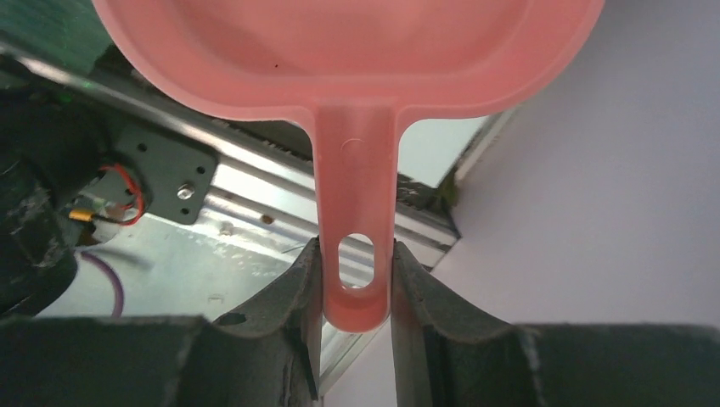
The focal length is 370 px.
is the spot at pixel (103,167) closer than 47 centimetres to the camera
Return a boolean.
True
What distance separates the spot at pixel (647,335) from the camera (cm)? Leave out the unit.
3.4
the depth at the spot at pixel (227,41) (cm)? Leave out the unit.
12.2
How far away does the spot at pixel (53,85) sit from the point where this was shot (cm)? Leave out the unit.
23.2
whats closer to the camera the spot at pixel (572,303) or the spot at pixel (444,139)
spot at pixel (572,303)
